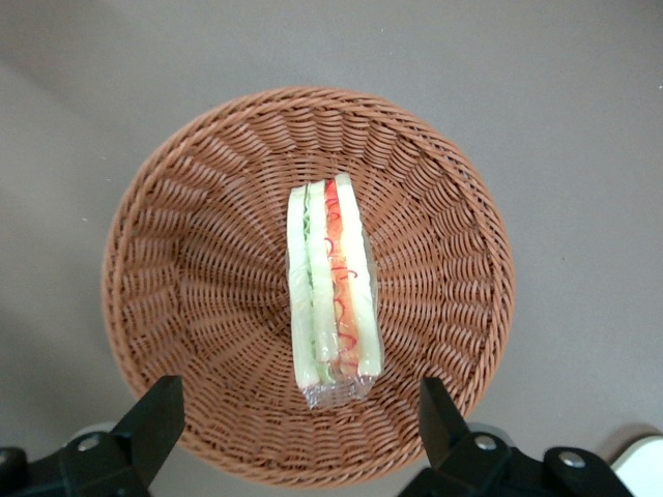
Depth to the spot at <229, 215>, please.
0.321 m
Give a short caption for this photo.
Wrapped sandwich in a wicker basket
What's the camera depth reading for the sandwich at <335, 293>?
0.234 m
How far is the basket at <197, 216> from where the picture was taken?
0.322 m
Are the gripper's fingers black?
Yes, they're black
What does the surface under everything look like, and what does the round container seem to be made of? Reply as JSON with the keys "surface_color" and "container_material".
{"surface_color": "grey", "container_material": "woven wicker or rattan"}
